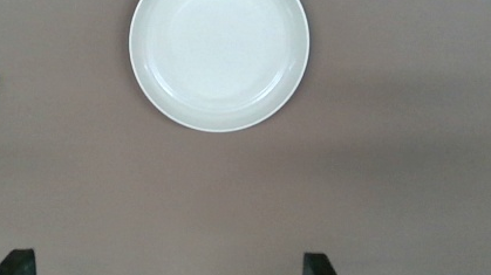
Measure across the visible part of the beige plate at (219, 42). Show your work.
Physical span ≈ 19.9 cm
Opposite edges: (129, 42), (309, 42)
Apparent span = 309 - 129 = 180 px
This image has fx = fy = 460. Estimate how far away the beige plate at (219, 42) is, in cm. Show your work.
Depth = focal length * physical span / apparent span = 460 * 19.9 / 180 = 50.9 cm
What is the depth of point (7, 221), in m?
0.586
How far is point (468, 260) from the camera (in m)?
0.595
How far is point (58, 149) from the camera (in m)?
0.559
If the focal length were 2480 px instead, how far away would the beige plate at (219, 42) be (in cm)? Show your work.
Depth = focal length * physical span / apparent span = 2480 * 19.9 / 180 = 274.2 cm
